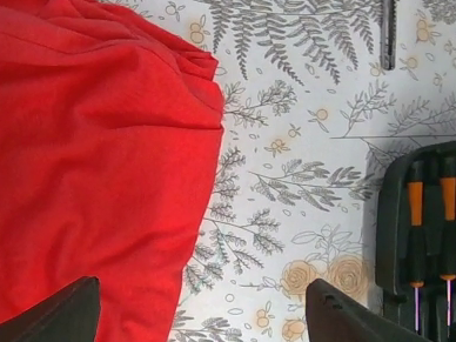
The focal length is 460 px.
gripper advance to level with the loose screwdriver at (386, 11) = 26.3 cm
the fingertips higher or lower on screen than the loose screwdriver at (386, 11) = lower
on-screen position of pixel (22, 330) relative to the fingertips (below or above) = below
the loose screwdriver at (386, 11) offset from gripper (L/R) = right 13.6 cm
